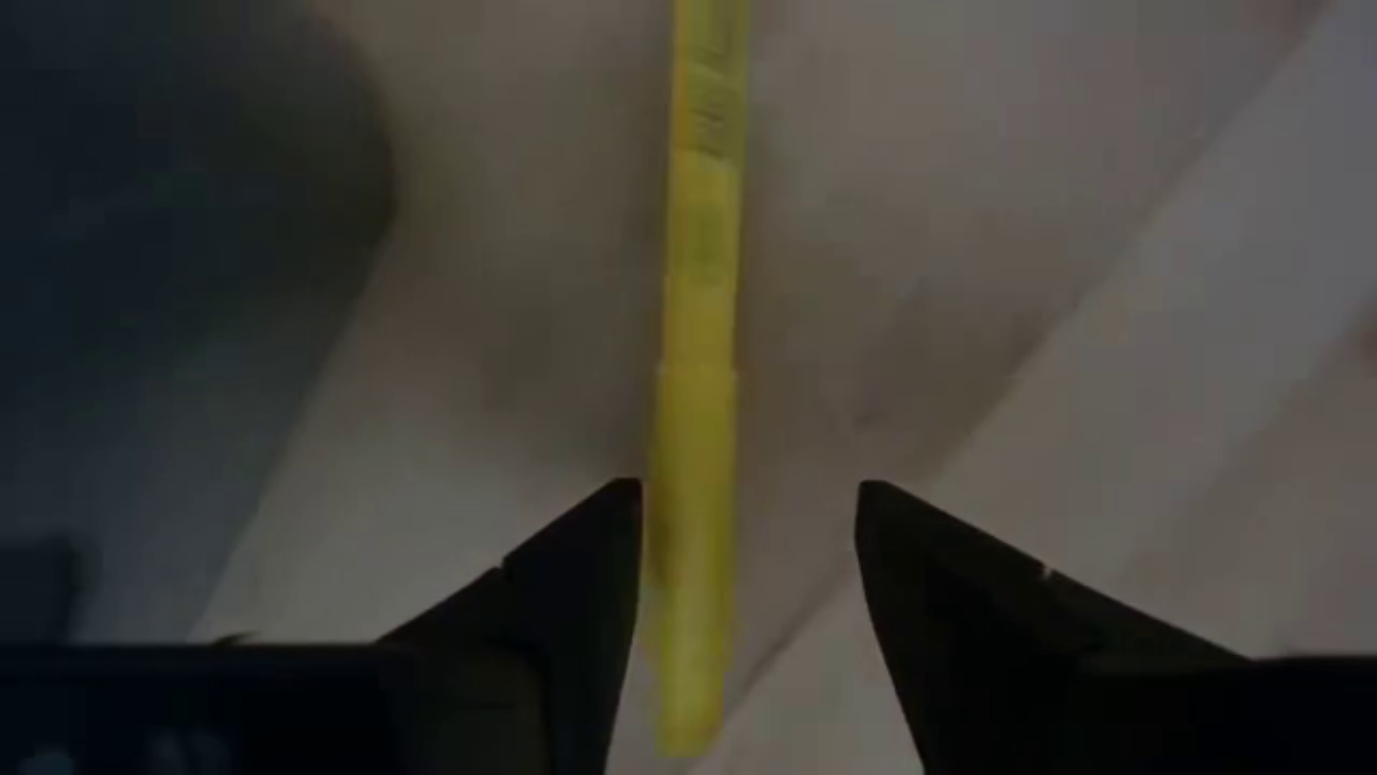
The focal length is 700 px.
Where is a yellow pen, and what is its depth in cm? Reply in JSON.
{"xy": [691, 515], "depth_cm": 10.9}
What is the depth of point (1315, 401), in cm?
13.2
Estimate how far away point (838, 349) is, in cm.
11.8
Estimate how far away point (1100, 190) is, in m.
0.113
